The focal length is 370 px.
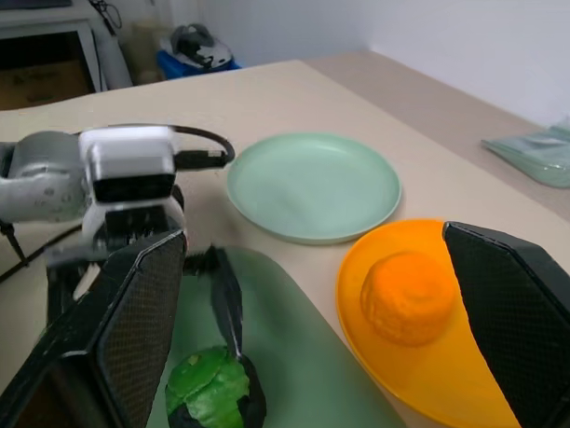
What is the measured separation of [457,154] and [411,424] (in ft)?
1.29

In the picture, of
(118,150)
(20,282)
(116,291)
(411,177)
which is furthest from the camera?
(411,177)

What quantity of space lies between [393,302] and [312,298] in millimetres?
79

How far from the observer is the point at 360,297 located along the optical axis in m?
0.30

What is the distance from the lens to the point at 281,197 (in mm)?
421

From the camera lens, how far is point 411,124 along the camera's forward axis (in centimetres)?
59.2

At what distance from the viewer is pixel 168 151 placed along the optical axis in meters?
0.21

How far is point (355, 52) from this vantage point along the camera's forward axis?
33.90 inches

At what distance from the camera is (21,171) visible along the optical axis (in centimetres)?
24.5

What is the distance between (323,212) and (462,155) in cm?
25.2

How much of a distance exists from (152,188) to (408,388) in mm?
216

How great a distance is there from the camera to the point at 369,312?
0.937ft

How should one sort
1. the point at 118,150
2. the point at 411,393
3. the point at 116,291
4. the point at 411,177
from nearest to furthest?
1. the point at 116,291
2. the point at 118,150
3. the point at 411,393
4. the point at 411,177

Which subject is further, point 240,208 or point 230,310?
point 240,208

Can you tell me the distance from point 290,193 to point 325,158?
0.09m

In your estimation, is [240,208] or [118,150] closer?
[118,150]

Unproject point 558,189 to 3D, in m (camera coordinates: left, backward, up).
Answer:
(-0.344, -0.462, 0.031)

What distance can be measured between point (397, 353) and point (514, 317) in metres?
0.23

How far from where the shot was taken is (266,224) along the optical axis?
38.3cm

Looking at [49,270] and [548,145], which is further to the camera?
[548,145]

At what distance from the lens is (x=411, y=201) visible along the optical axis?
0.43 m

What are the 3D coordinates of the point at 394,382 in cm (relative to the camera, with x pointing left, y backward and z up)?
(-7.7, -25.7, -11.8)

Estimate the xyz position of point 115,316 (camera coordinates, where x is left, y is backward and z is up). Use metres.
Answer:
(0.028, -0.060, -0.017)
